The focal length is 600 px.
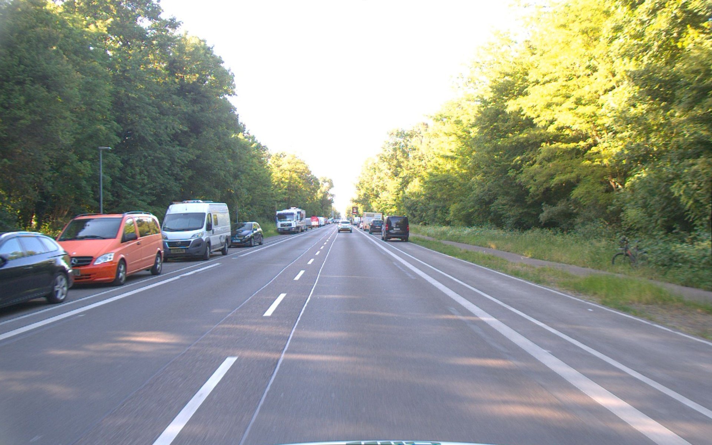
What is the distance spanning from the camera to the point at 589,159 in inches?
1087

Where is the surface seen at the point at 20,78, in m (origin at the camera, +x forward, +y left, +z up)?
(19.11, 10.90, 4.29)

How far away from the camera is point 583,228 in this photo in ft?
94.1

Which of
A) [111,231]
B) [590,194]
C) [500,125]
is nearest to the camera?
[111,231]

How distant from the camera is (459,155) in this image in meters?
53.2

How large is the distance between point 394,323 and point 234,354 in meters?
2.83

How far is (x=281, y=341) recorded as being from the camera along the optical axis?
7.57 metres

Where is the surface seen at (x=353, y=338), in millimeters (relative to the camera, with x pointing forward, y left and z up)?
(7778, 109, -1474)

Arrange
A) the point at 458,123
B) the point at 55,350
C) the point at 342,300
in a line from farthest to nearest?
the point at 458,123, the point at 342,300, the point at 55,350

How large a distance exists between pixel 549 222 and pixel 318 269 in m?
20.8

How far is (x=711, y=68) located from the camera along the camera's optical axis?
16825 mm

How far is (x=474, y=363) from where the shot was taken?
21.3ft

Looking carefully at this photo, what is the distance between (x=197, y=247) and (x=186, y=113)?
20218 millimetres

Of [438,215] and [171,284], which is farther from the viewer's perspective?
[438,215]

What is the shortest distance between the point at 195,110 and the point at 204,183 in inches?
217

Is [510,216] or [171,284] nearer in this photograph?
[171,284]

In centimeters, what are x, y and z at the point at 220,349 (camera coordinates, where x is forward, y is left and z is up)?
(719, 170, -149)

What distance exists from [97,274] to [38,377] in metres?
9.45

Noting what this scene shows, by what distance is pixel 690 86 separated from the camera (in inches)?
738

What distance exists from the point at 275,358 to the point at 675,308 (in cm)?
838

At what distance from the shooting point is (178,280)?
16.5 metres

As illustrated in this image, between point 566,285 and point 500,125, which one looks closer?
point 566,285

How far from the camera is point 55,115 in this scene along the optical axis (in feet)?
69.9
